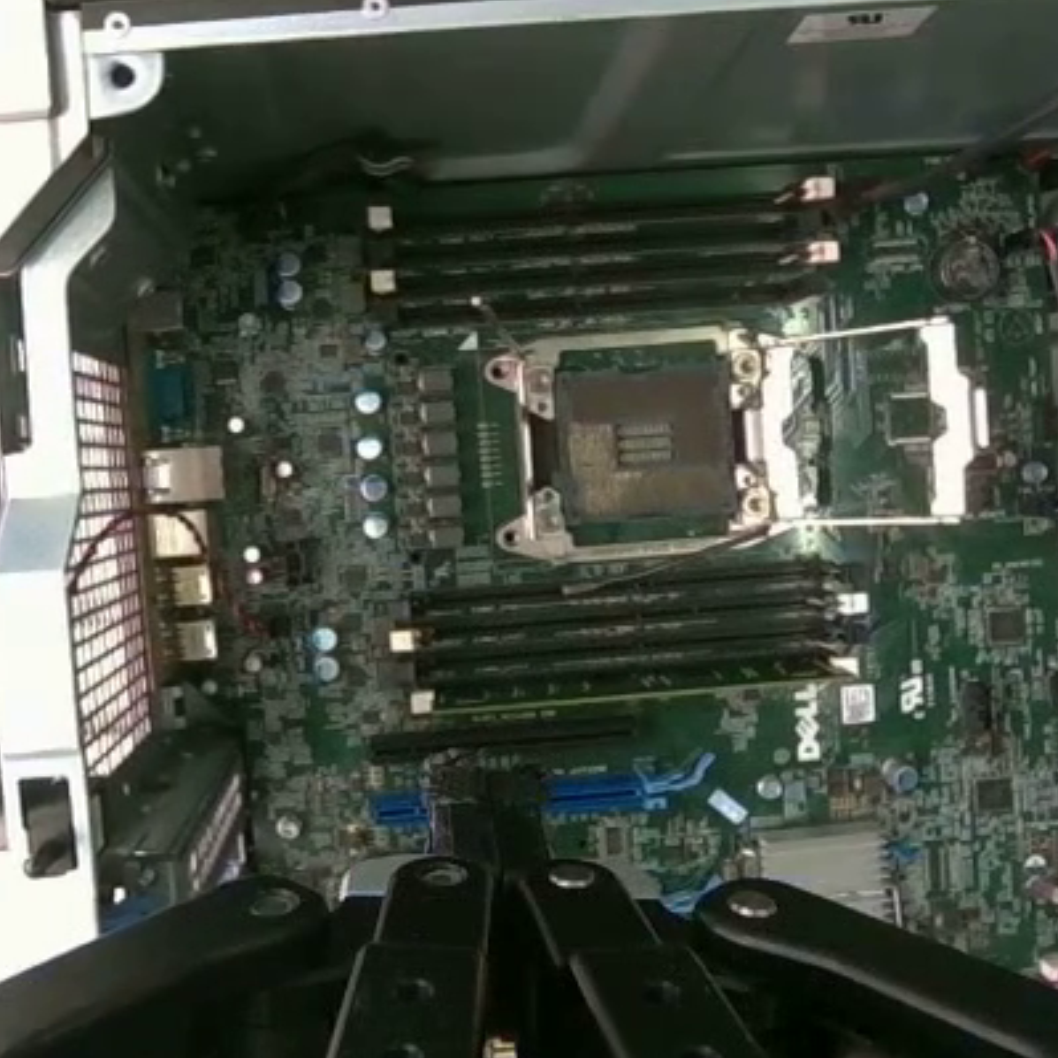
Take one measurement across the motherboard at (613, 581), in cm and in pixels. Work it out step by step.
True span ≈ 23.7 cm
Endpoints: (592, 179), (629, 875)
Apparent span = √((629 - 592)² + (875 - 179)²) = 697 px
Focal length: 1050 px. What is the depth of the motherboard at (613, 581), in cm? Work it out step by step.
Distance = focal length · true span / apparent span = 1050 · 23.7 / 697 = 35.7 cm
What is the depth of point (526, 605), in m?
0.35
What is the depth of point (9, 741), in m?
0.20
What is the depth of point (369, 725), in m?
0.35
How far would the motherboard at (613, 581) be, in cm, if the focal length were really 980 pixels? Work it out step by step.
Distance = focal length · true span / apparent span = 980 · 23.7 / 697 = 33.3 cm
